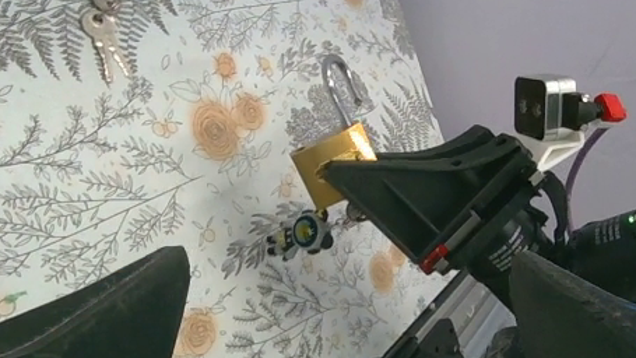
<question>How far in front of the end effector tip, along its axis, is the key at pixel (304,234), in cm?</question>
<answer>12.8cm</answer>
